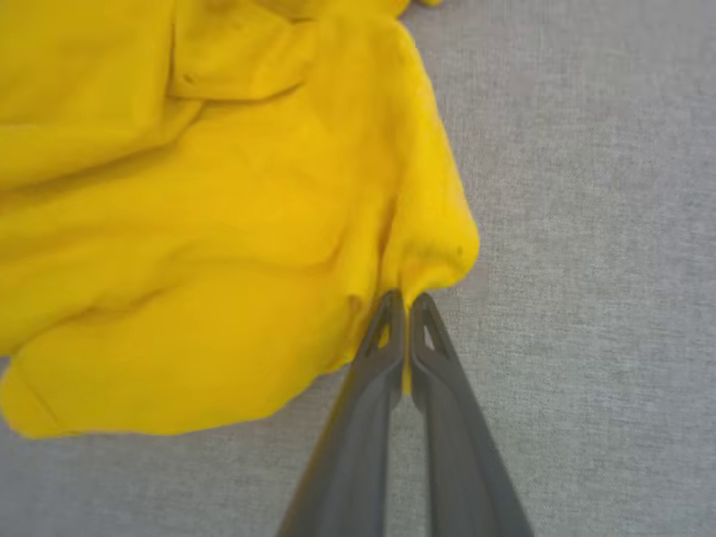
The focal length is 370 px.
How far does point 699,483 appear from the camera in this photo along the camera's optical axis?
120mm

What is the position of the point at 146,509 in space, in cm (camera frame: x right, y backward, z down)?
(-7.9, -14.3, 9.1)

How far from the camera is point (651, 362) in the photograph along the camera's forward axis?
127mm

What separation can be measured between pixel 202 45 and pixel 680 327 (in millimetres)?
210

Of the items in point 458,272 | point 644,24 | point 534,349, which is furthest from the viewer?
point 644,24

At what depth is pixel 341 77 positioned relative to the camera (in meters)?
0.143

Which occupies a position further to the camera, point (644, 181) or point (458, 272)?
point (644, 181)

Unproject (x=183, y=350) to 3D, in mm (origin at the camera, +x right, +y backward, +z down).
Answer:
(-58, -129, 28)

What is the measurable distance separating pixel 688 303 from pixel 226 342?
6.80 inches

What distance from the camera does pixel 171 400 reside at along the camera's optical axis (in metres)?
0.123

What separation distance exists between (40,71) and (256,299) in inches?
5.15

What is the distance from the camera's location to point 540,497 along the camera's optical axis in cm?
12.5

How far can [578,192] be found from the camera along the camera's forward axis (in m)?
0.141

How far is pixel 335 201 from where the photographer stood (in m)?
0.141

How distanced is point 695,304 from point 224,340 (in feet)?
0.578

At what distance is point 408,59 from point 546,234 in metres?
0.084

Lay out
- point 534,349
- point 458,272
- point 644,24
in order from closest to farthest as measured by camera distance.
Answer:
point 458,272 < point 534,349 < point 644,24

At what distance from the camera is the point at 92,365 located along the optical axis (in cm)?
12.5

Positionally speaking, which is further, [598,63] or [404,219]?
[598,63]

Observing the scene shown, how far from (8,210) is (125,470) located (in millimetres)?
109

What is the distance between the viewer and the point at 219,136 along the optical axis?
155 mm

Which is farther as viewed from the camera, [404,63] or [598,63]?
[598,63]

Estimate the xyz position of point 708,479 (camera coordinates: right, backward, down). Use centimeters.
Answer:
(12.9, -11.9, 7.8)
